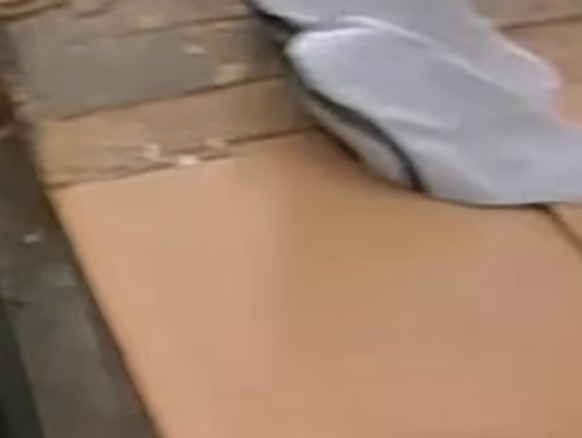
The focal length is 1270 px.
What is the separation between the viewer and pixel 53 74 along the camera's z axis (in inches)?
44.02

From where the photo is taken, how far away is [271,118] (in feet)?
3.63

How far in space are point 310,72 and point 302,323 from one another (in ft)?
0.80

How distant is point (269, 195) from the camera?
1.02m

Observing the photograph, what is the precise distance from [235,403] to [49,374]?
2.542 ft

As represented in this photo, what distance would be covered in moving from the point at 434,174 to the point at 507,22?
326mm

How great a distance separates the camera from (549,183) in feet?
3.38

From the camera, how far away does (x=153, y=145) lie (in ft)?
3.49

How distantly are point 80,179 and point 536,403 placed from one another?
401mm

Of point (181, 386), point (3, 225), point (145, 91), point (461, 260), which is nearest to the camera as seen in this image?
point (181, 386)

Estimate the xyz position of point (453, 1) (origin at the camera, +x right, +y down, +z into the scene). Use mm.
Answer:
(164, -221, 1293)

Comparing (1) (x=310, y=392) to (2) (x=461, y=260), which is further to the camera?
(2) (x=461, y=260)

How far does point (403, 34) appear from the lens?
1121 mm

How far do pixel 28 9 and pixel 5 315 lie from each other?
663 mm

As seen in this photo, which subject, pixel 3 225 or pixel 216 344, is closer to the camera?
pixel 216 344

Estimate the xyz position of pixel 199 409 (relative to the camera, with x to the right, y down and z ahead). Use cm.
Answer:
(-6.1, 12.8, 84.6)

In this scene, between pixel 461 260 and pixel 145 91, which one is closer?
pixel 461 260

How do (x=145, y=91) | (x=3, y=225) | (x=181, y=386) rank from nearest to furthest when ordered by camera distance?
1. (x=181, y=386)
2. (x=145, y=91)
3. (x=3, y=225)

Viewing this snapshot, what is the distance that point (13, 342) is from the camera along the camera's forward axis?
1.74 meters

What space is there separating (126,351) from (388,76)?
0.35m

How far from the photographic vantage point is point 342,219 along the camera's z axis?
1.01m

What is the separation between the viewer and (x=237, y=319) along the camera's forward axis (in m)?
0.92

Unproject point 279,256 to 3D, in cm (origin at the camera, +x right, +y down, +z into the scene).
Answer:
(-0.9, 2.9, 97.0)
